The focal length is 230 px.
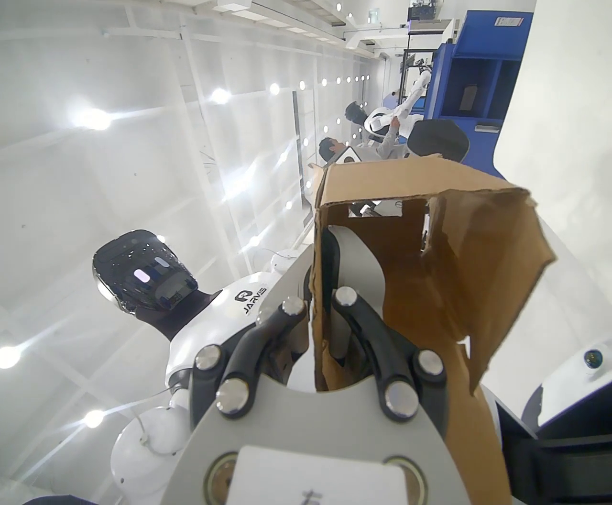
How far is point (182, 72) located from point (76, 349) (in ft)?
14.649

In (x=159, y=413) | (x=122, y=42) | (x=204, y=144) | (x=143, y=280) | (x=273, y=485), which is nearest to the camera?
(x=273, y=485)

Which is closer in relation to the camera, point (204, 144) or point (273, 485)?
point (273, 485)

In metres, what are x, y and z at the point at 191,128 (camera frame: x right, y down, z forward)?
(-2.075, -2.018, 3.817)

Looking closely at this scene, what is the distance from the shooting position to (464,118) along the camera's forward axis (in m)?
1.058

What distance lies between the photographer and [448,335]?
166mm

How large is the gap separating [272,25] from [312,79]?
1.590 meters

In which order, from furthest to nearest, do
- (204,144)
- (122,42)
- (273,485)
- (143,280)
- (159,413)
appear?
1. (204,144)
2. (122,42)
3. (143,280)
4. (159,413)
5. (273,485)

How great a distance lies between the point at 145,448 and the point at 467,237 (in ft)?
1.519

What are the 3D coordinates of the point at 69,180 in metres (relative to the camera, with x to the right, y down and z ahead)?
(-3.118, -0.837, 2.666)

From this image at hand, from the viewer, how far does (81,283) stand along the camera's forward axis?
113.36 inches

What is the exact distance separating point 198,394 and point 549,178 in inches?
21.83

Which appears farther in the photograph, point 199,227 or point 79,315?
point 199,227

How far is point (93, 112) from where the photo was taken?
2754 millimetres

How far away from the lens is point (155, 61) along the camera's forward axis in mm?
3213

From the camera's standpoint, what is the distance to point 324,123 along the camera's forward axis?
6.696 m

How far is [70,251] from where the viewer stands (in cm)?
275.4

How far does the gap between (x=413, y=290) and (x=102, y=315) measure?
4.349 metres

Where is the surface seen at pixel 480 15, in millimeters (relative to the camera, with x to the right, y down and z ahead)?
(593, -824, 744)

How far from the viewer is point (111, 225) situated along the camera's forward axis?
3099 mm

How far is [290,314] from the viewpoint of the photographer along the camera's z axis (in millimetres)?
85

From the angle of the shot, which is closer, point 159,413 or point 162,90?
point 159,413

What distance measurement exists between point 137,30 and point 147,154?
1.756 m
